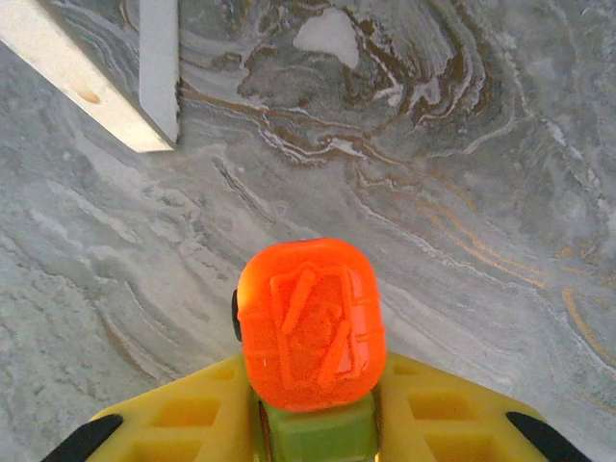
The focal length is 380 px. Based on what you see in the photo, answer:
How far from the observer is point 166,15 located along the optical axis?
11.8 centimetres

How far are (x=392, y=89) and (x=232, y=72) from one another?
0.050 meters

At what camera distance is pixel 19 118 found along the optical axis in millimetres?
115

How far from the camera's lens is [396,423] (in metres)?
0.061

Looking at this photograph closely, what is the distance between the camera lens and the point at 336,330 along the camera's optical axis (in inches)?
2.45

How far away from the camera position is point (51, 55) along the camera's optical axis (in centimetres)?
6.4

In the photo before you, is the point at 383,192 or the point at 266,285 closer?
the point at 266,285

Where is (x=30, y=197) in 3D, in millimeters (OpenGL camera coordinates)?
(-83, 10, -111)

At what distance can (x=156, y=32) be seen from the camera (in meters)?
0.117

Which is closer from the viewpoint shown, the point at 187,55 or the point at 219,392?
the point at 219,392

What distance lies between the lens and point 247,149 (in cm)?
11.4

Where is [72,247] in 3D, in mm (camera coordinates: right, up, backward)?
(-69, -5, -109)

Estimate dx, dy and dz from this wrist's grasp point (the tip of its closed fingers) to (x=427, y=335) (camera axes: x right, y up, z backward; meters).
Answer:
(0.033, 0.006, -0.014)

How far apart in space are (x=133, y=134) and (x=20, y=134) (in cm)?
4.7

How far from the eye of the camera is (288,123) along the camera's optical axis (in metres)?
0.115

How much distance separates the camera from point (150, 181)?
11.2 cm

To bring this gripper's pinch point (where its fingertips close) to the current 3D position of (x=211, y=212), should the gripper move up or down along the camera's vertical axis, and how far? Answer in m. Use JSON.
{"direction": "up", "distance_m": 0.041}

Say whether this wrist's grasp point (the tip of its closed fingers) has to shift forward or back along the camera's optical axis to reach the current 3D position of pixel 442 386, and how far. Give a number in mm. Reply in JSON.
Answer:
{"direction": "back", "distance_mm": 21}

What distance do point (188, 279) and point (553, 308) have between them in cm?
10.7

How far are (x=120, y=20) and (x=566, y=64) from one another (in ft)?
0.471

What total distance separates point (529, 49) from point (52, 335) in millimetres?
169

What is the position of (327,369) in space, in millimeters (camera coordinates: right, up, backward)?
(3, -23, -62)

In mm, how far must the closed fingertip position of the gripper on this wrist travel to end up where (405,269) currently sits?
40

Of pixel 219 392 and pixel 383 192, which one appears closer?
pixel 219 392

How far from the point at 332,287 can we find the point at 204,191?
0.210ft
